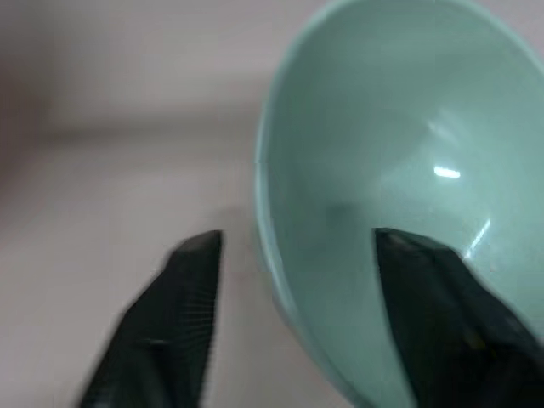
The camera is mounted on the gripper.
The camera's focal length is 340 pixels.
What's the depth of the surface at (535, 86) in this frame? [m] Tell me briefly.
From the lens, the surface at (535, 86) is about 0.13 meters away.
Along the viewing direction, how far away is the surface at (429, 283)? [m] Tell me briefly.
The distance from the camera to the surface at (429, 283) is 0.07 meters.
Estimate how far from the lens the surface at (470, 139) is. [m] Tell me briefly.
Relative to the camera, the surface at (470, 139) sits at a depth of 0.14 meters.
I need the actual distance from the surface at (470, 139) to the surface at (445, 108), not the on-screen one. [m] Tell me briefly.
Going straight from the surface at (470, 139) to the surface at (445, 108) covers 0.02 meters.
